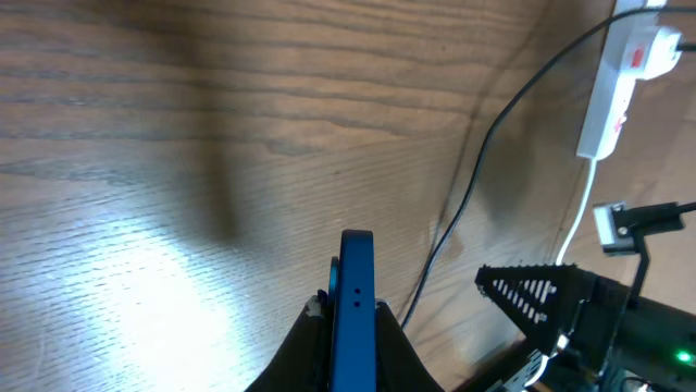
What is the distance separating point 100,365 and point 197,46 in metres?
0.18

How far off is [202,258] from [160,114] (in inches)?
3.28

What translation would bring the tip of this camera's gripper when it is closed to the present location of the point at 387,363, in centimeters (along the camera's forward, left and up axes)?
(-3.1, -0.8, 0.3)

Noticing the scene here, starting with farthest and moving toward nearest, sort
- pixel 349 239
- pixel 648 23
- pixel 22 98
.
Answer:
pixel 648 23 → pixel 22 98 → pixel 349 239

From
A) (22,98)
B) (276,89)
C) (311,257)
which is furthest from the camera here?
(311,257)

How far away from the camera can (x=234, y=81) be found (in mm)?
181

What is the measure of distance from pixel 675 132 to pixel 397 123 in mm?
748

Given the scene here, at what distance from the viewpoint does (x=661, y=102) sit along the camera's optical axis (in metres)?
0.58

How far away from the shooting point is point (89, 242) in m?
0.17

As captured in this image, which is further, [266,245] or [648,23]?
[648,23]

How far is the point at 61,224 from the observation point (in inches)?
6.23

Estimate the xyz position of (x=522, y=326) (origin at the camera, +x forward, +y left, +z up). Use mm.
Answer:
(266, -130, -98)

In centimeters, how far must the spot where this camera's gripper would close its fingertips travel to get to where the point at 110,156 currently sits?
13.7

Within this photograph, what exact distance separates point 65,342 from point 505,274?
0.29 m

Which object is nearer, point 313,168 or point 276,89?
point 276,89

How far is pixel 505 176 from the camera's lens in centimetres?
36.8

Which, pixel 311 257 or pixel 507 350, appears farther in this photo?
pixel 507 350

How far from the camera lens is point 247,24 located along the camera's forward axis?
17.6cm

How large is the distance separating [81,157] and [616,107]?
511 mm

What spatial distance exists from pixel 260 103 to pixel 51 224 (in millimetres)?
112

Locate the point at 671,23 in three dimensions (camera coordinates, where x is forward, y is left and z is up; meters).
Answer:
(0.494, -0.452, 0.243)

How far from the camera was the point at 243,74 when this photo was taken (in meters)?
0.18

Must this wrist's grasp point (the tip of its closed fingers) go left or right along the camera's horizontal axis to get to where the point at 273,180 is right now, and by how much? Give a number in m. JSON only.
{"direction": "left", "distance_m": 0.045}

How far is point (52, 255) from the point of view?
160mm

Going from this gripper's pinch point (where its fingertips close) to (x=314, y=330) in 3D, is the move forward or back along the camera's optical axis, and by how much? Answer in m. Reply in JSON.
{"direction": "back", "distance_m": 0.019}

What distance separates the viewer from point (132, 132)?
0.532 ft

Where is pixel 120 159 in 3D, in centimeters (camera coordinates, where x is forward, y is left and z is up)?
(16.3, 10.7, 1.7)
